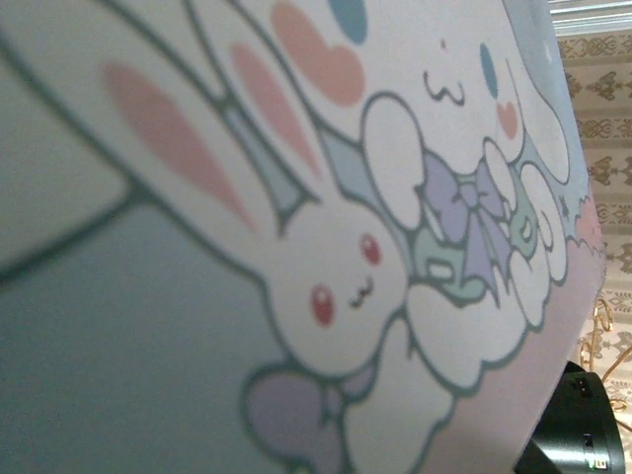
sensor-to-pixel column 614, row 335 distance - 59.7cm
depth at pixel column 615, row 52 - 62.7cm
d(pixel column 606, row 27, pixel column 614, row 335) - 49.8cm
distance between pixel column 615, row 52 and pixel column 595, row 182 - 21.7cm
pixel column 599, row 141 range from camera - 62.2cm
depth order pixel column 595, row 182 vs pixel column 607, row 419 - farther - Pixel column 595, row 182
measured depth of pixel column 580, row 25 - 63.3cm
